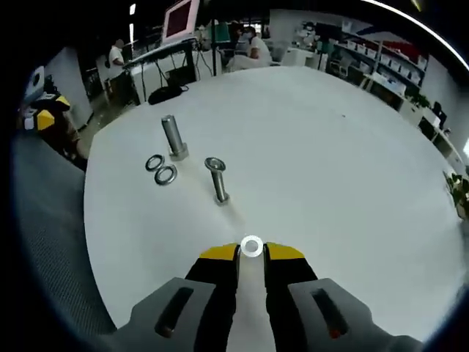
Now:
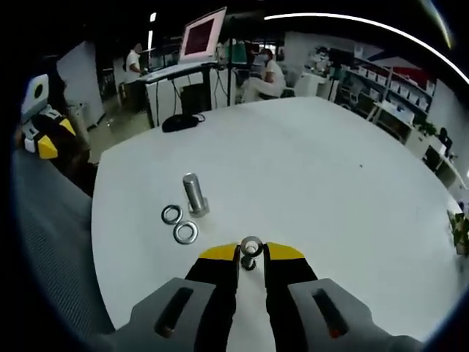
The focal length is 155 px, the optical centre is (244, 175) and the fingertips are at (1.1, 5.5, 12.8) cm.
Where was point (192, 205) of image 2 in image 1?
[172, 148]
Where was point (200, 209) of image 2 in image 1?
[179, 150]
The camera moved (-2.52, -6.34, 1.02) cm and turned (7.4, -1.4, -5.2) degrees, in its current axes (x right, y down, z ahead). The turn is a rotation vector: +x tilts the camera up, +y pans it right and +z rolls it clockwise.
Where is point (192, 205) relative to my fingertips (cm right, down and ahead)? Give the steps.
Match in image 1: (172, 148)
Lens distortion: too large to triangulate
Estimated depth ≈ 20.6 cm
Right of the camera ≈ -7.4 cm
Down from the camera ≈ 4.3 cm
From the fingertips = (right, down, depth) − fingertips = (-7.4, 4.3, 20.6) − (1.1, 5.5, 12.8) = (-8.5, -1.2, 7.8) cm
Between the fingers? no
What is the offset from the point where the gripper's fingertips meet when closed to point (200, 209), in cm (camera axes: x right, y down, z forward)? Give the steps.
Match in image 1: (179, 150)
Lens distortion: too large to triangulate
Estimated depth ≈ 21.0 cm
Right of the camera ≈ -6.3 cm
Down from the camera ≈ 4.9 cm
From the fingertips = (right, down, depth) − fingertips = (-6.3, 4.9, 21.0) − (1.1, 5.5, 12.8) = (-7.4, -0.6, 8.2) cm
Between the fingers? no
